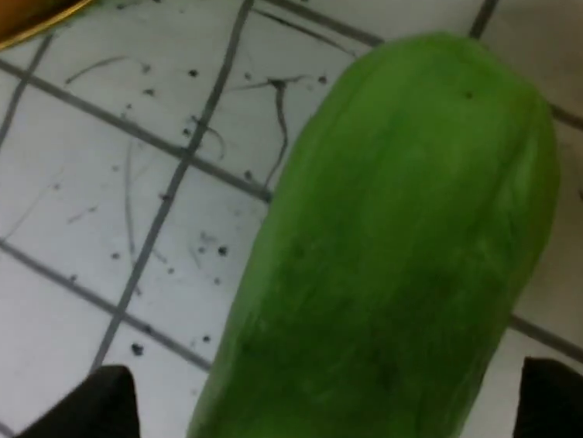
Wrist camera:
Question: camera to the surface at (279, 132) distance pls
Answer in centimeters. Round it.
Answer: 17

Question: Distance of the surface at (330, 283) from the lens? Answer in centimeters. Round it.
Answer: 11

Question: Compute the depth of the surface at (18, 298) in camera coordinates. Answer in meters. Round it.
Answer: 0.19

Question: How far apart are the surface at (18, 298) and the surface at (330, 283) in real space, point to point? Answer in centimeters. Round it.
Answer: 12

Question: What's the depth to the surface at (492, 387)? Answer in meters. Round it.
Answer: 0.14

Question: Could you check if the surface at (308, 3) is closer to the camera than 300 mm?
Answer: yes

